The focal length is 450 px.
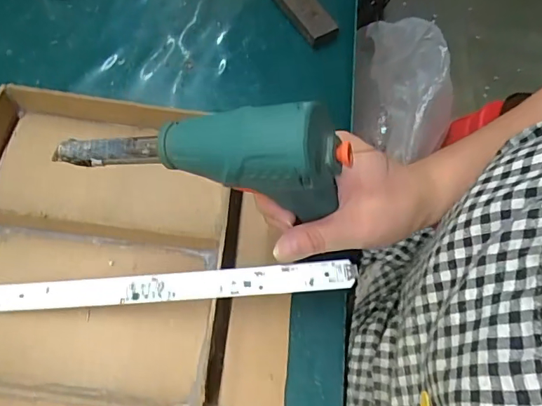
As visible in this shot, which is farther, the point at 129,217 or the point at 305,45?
the point at 305,45

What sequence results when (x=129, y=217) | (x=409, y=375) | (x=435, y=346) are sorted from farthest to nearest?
(x=129, y=217)
(x=409, y=375)
(x=435, y=346)

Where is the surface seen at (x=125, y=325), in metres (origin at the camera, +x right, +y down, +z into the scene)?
(-0.103, 0.086, 0.316)

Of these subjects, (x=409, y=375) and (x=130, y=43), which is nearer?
(x=409, y=375)

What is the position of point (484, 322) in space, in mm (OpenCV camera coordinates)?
(90, 50, 208)

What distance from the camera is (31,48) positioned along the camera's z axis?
413mm

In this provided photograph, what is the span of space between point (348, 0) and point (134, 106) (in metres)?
0.260

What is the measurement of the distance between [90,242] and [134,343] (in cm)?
8.3

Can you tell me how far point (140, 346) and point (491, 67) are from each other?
4.983ft

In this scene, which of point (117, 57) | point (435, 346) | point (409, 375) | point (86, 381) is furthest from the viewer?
point (117, 57)

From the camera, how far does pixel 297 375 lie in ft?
1.059

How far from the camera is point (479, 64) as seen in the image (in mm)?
1496

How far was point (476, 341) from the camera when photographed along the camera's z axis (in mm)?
208

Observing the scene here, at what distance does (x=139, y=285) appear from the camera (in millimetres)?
306

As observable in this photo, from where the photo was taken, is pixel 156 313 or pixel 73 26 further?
pixel 73 26

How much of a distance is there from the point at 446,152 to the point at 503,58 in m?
1.413

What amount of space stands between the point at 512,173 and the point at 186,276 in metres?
0.202

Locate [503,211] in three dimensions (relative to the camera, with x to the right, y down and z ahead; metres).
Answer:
(0.113, 0.003, 0.235)

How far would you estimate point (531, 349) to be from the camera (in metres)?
0.183

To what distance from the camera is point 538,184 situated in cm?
22.8

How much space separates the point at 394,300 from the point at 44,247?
275mm

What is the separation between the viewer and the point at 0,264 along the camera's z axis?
322 millimetres

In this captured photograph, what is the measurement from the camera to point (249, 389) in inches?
12.38
